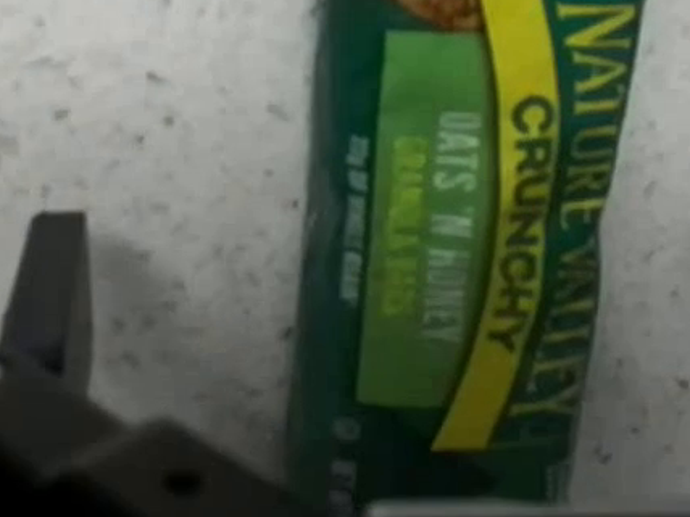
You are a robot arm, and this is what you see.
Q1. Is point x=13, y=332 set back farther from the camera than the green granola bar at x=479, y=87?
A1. No.

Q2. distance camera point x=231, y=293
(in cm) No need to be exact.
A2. 18cm.

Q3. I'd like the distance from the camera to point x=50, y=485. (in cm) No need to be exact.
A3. 9cm.

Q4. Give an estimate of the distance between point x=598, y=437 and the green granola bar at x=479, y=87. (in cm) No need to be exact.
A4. 8cm.

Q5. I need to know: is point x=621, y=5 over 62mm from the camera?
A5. Yes.

